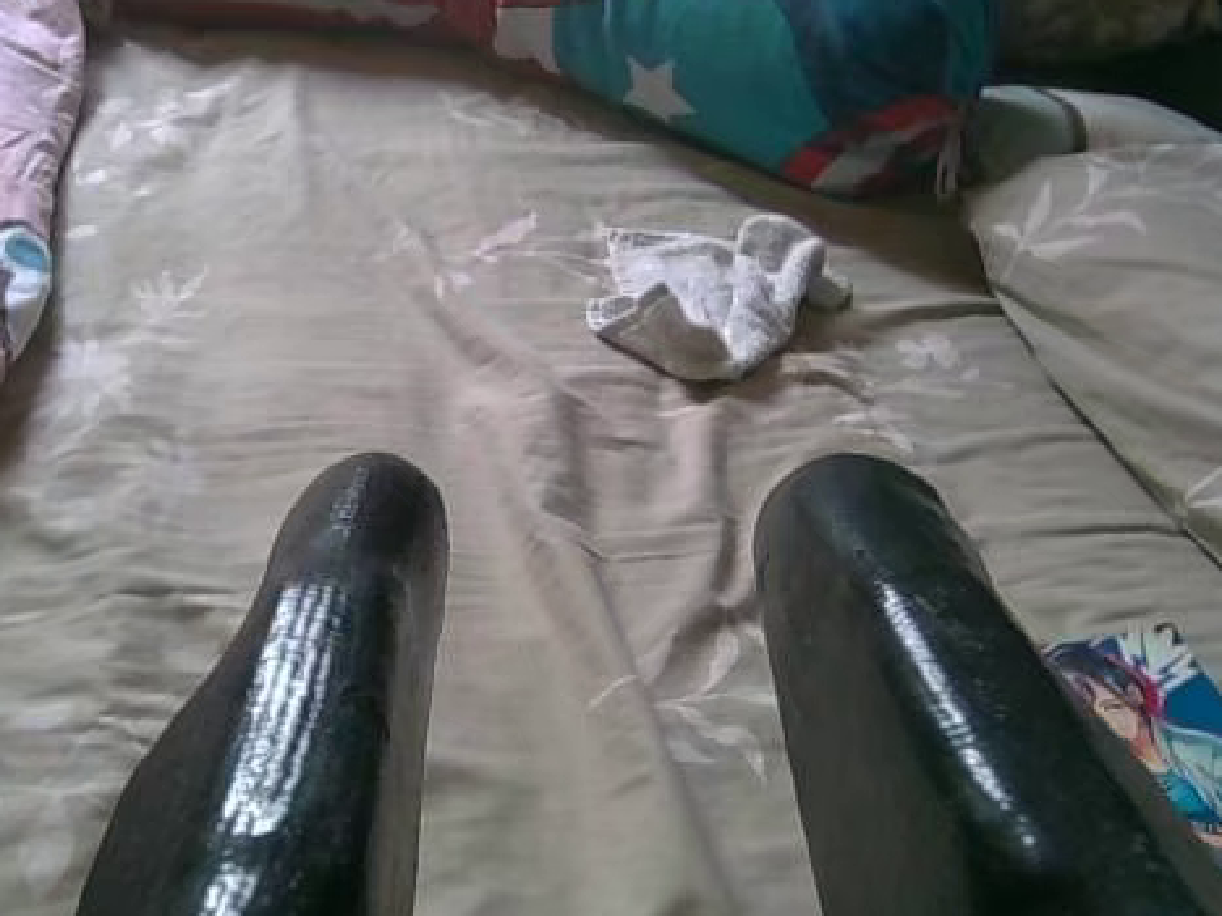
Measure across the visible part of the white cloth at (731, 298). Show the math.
Actual size ≈ 17.8 cm
Endpoints: (586, 311), (849, 288)
Apparent size = √((849 - 586)² + (311 - 288)²) = 264 px
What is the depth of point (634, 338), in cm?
63.8
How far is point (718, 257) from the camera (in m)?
0.700
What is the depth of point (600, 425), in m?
0.582
